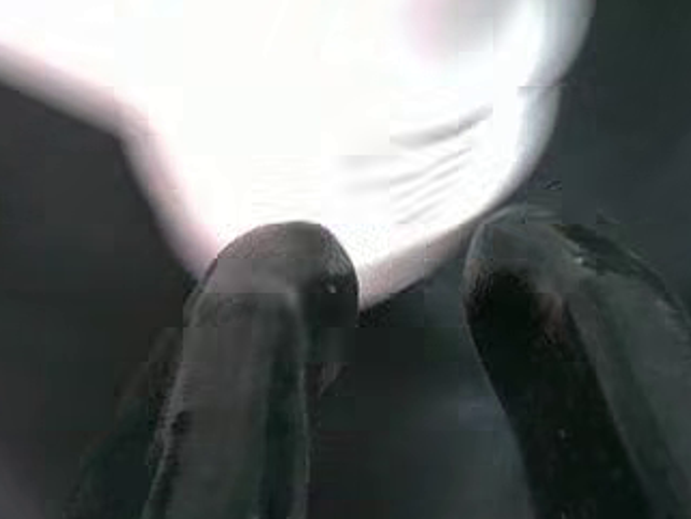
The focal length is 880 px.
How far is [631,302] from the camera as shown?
0.07 m

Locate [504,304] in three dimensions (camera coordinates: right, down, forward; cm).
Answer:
(1.6, 0.4, 8.8)

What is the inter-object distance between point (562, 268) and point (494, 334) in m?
0.02

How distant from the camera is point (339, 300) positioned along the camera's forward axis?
91 mm

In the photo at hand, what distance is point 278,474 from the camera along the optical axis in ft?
0.20

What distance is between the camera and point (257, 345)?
7.1 cm

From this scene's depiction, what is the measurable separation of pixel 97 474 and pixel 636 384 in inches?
1.57

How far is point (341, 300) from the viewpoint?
9.2cm

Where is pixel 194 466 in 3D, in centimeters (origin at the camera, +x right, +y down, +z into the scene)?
(-1.0, 1.4, 6.1)

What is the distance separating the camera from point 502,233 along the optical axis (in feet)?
0.30

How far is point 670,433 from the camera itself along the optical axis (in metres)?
0.06

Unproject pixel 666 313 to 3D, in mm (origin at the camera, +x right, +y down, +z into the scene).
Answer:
(26, 4, 73)

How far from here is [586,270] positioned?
0.08 meters

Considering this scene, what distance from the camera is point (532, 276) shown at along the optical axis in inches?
3.18
